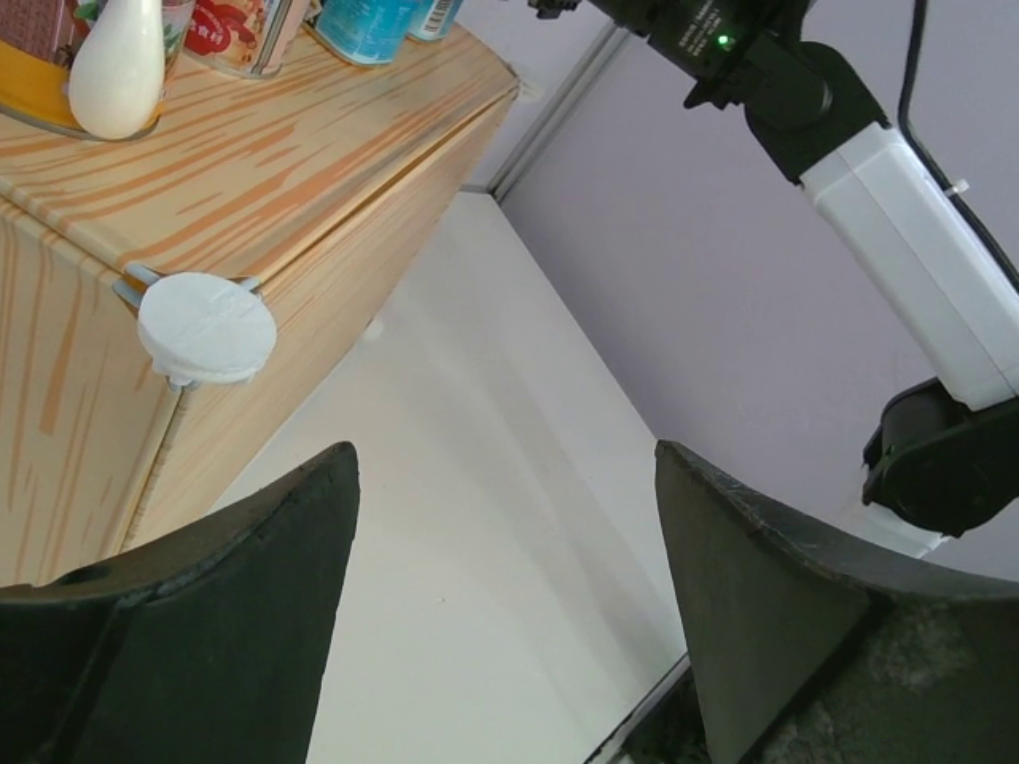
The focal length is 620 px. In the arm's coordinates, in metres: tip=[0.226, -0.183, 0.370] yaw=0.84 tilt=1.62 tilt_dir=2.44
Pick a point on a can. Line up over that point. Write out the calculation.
Can: at (43, 32)
Where the gripper would land: (170, 759)
Gap right in the image ≈ -0.142 m
Gap up in the image ≈ 0.101 m
Image right, in the arm's axes = (cos(yaw), sin(yaw)) = (cos(0.84), sin(0.84)) = (0.667, 0.745)
Image up, in the arm's axes = (-sin(yaw), cos(yaw)) = (-0.745, 0.667)
Move = gap right · image right + gap up · image up = -0.142 · (0.667, 0.745) + 0.101 · (-0.745, 0.667) = (-0.170, -0.038) m
Target = tip + move = (0.226, -0.183) + (-0.170, -0.038) = (0.056, -0.221) m
Distance to move = √((-0.170)² + (-0.038)²) = 0.174 m
Already lined up (within 0.02 m)? 0.174 ≥ 0.02, so no
